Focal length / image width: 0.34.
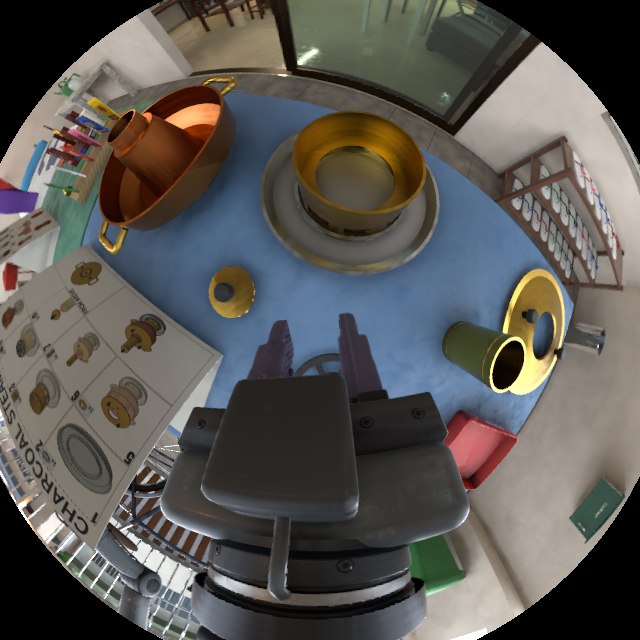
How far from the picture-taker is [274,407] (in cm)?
4.7

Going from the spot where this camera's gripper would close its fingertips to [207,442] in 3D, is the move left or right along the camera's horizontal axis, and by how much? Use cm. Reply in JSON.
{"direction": "left", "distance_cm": 3.6}

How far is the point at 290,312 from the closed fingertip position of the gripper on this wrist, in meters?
0.098

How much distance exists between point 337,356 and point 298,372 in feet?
0.168

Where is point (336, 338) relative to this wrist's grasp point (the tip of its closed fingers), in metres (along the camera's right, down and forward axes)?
(0.023, 0.012, 0.094)

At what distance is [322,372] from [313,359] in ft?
0.065

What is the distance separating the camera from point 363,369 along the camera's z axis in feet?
0.319

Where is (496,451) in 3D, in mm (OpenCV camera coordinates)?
(353, 263, 267)

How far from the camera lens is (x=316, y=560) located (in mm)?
24

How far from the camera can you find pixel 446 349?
0.237m

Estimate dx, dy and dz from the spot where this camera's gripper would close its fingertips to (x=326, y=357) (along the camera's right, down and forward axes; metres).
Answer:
(0.011, 0.035, 0.093)

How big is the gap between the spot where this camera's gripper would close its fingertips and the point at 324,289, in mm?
97

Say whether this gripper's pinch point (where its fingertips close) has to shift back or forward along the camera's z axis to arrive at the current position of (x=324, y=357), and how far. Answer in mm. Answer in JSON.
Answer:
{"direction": "forward", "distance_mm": 93}

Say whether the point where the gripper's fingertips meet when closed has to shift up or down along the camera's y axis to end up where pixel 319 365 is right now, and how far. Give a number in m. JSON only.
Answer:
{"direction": "down", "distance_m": 0.045}

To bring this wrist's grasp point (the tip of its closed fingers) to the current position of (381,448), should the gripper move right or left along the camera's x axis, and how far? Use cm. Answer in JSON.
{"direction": "right", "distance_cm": 2.2}

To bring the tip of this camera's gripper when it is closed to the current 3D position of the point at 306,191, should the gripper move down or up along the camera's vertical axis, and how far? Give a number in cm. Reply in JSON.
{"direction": "up", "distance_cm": 11.7}

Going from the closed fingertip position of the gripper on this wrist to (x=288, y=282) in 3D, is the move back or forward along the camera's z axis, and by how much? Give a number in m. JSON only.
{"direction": "forward", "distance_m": 0.086}

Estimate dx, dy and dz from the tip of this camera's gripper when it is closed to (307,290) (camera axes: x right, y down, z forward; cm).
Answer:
(-1.1, -4.3, 8.7)

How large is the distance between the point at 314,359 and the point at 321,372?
19 mm

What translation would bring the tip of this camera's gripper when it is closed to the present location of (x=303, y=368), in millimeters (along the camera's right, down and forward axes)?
(-16, 49, 96)
